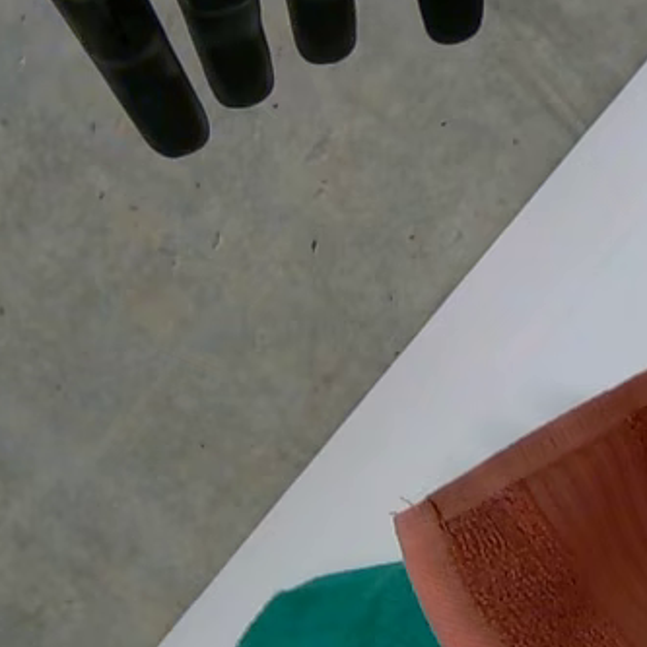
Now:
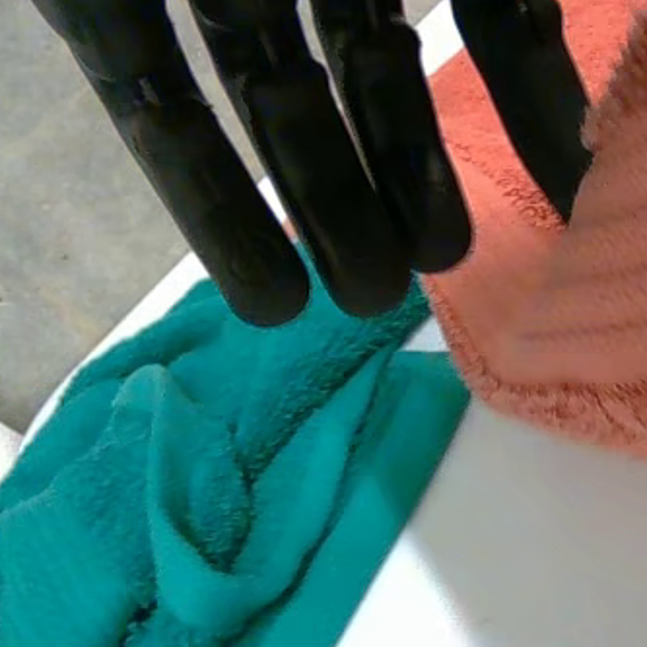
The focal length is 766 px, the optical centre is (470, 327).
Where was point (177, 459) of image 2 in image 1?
out of view
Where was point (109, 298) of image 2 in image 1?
[177, 585]
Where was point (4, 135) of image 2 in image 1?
[78, 443]
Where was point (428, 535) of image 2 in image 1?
out of view
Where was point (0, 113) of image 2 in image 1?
[75, 424]
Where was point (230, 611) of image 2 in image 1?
out of view
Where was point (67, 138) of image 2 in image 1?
[136, 438]
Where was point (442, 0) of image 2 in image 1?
[481, 263]
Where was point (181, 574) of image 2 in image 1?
out of view
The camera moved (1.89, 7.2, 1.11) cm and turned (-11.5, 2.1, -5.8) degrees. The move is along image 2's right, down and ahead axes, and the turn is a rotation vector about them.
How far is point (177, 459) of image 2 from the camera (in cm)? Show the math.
In image 1: out of view, so can't triangulate
Depth: about 21.7 cm
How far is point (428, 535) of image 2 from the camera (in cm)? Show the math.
In image 1: out of view, so can't triangulate
Depth: about 18.5 cm
